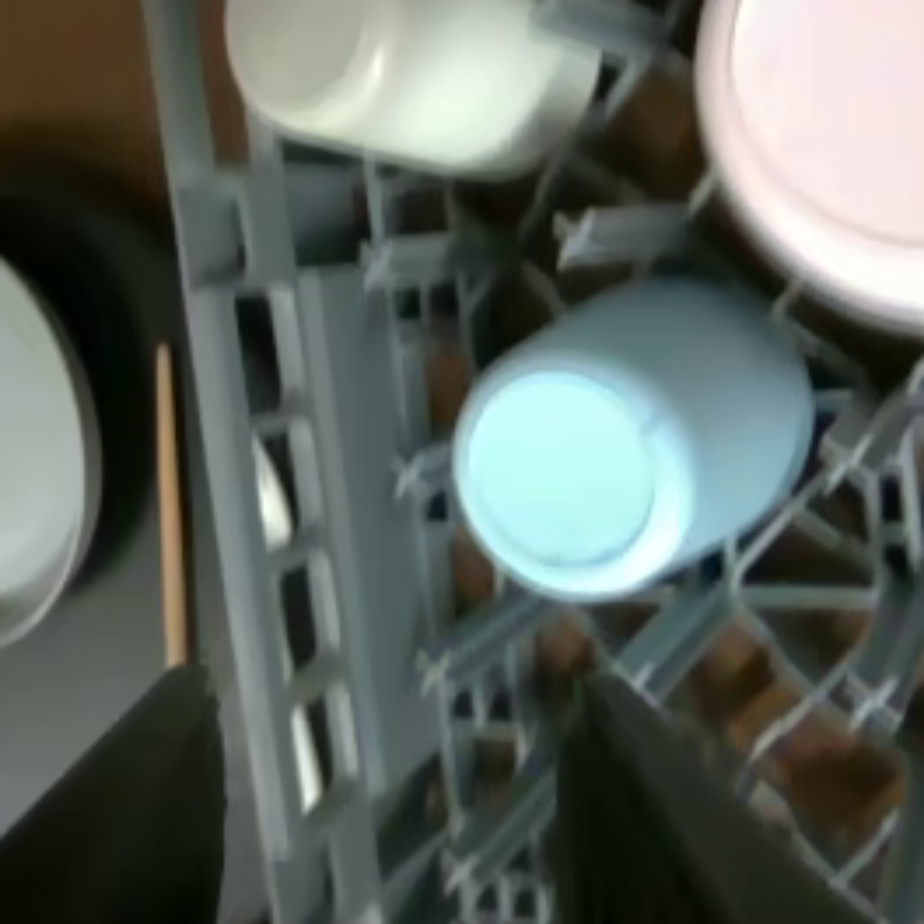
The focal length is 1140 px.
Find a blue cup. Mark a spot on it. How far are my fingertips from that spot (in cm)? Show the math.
Where the fingertips would meet: pixel (386, 729), depth ≈ 9.5 cm
Blue cup: pixel (635, 421), depth ≈ 23.9 cm
Forward = object depth - fingertip depth = 23.9 - 9.5 = 14.4 cm
Right of the fingertips ≈ 5.2 cm
Down from the fingertips ≈ -1.2 cm
Distance = √(forward² + right² + down²) = √(14.4² + 5.2² + (-1.2)²) = 15.4 cm
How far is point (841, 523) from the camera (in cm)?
31.2
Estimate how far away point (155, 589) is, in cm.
46.1
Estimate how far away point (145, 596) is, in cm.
46.3
